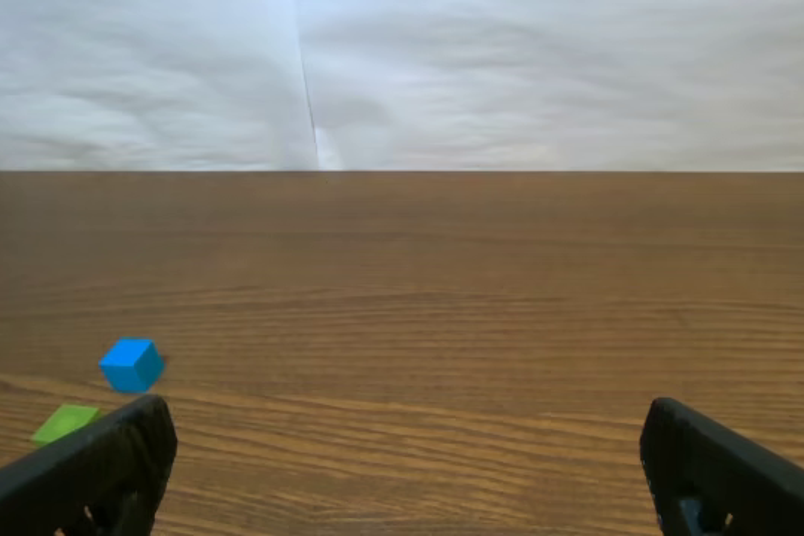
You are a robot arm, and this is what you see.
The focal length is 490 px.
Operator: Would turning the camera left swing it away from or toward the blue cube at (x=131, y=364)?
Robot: toward
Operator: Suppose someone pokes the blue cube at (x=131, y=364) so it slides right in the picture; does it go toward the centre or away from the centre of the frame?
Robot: toward the centre
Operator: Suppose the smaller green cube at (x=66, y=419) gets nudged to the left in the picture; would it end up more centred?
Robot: no
